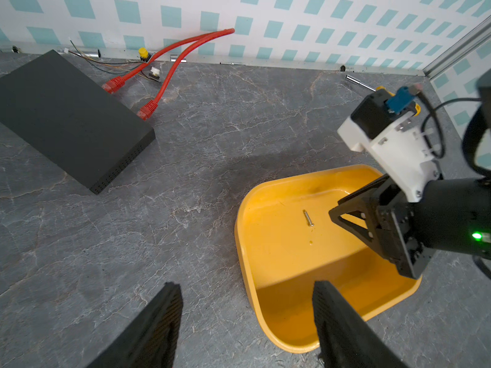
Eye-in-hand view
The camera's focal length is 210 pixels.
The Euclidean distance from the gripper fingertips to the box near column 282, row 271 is two hundred one millimetres.
